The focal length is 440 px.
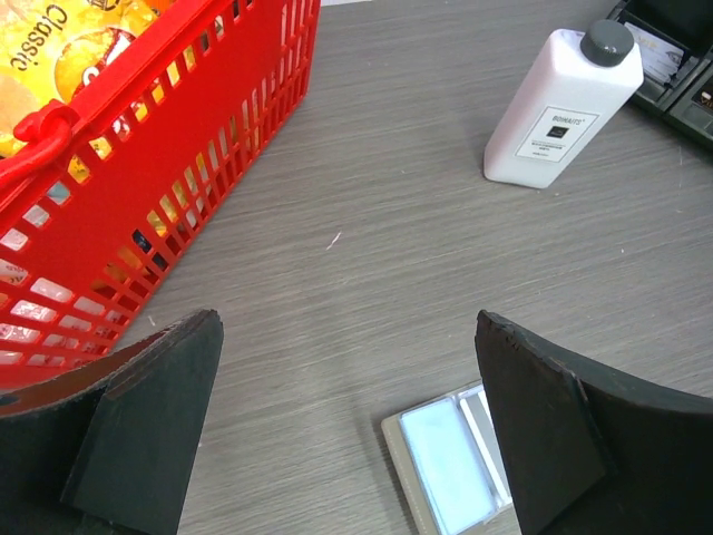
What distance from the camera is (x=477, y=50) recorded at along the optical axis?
1.825 feet

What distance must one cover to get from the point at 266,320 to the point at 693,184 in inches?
20.01

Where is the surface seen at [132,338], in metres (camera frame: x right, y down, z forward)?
(-0.201, 0.061, 0.387)

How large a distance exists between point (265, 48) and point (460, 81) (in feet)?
0.919

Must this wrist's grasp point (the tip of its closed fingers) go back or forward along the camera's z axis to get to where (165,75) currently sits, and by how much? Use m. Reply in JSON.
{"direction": "forward", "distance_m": 0.097}

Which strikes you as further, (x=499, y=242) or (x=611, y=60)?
(x=499, y=242)

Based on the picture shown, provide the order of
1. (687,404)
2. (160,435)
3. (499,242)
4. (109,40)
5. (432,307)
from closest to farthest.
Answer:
1. (687,404)
2. (160,435)
3. (109,40)
4. (432,307)
5. (499,242)

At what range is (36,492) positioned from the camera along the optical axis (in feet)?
0.208

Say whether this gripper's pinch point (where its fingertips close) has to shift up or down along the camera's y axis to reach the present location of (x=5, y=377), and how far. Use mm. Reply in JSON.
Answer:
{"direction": "down", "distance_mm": 47}

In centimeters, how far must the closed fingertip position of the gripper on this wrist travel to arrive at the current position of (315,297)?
27.0

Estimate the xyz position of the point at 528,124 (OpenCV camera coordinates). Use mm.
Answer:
(155, -132, 393)

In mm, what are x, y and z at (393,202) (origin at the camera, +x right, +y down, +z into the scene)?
(38, -71, 463)

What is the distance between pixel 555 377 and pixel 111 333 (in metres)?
0.372

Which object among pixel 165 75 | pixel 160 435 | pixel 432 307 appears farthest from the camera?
pixel 432 307

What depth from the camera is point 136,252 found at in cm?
32.9

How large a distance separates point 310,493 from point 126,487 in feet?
0.990

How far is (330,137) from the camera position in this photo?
1.595ft

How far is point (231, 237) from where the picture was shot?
16.98 inches

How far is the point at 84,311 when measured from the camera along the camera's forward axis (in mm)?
305

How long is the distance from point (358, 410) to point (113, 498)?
31.4 cm

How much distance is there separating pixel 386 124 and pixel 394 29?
154 mm

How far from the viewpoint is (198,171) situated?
0.351m

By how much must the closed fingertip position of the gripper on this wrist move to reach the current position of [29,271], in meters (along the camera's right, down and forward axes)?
(-0.173, -0.017, 0.083)

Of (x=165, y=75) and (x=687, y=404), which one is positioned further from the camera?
(x=165, y=75)

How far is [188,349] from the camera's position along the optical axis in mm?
119

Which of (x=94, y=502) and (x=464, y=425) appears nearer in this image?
(x=94, y=502)

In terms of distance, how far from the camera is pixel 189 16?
23.1 centimetres
